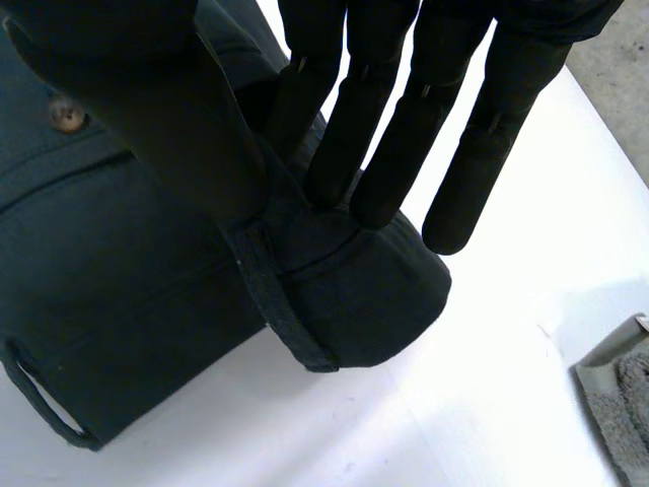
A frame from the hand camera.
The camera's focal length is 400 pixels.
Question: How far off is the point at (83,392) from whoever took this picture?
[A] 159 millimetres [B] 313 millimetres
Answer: A

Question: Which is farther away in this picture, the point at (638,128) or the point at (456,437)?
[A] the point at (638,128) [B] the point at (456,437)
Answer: A

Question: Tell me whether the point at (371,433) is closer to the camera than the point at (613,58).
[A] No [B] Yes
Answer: B

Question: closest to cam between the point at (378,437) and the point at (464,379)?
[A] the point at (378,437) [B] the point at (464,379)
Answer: A

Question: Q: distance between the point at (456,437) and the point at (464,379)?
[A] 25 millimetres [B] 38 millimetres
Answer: B

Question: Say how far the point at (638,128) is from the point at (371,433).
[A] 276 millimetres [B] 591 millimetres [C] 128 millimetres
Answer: B

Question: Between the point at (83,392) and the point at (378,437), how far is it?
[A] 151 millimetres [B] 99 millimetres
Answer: A

